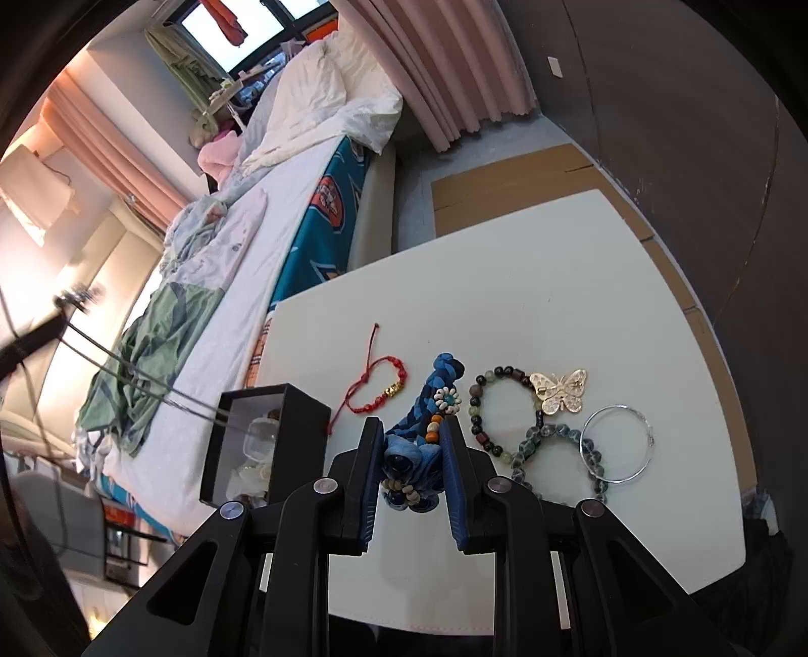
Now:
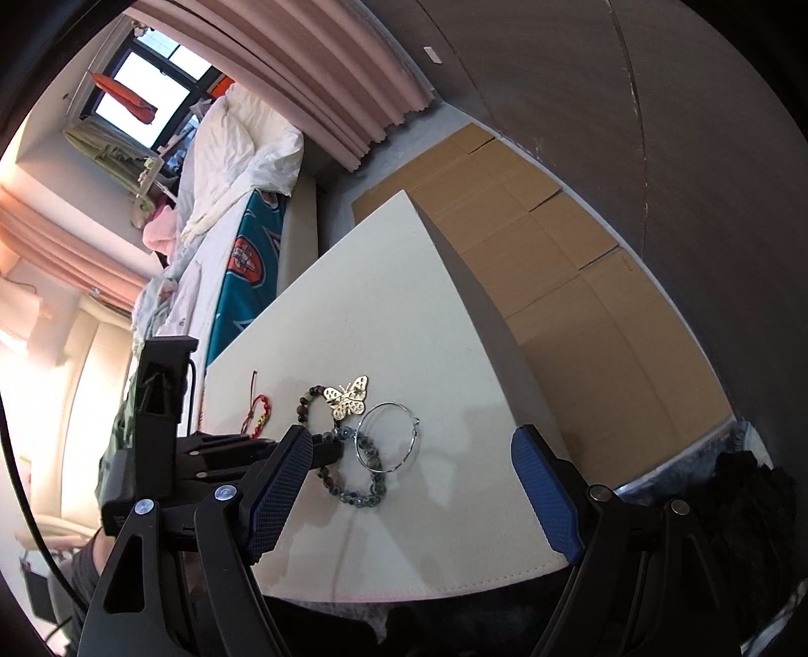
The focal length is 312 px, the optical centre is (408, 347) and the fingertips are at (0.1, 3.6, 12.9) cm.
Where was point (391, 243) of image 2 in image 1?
[586, 236]
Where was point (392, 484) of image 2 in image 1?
[615, 496]
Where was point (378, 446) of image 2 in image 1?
[600, 451]
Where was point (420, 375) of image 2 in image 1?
[653, 385]
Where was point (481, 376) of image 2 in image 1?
[710, 399]
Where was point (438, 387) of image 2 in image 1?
[671, 401]
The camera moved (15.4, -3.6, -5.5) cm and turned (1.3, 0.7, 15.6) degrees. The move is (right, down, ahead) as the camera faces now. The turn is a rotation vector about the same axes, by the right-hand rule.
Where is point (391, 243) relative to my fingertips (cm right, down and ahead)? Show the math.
In image 1: (586, 236)
Lens distortion: too large to triangulate
Depth by eye ≈ 29.0 cm
Right of the camera ≈ -1.7 cm
Down from the camera ≈ -10.1 cm
Offset = (right, down, depth) - fingertips = (-1.7, -10.1, 29.0) - (0.1, 3.6, 12.9) = (-1.8, -13.7, 16.1) cm
Between the fingers? no
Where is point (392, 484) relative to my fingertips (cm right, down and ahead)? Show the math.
In image 1: (615, 496)
Lens distortion: too large to triangulate
Depth by eye ≈ 19.5 cm
Right of the camera ≈ -1.1 cm
Down from the camera ≈ 9.2 cm
Offset = (right, down, depth) - fingertips = (-1.1, 9.2, 19.5) - (0.1, 3.6, 12.9) = (-1.2, 5.6, 6.6) cm
Between the fingers? no
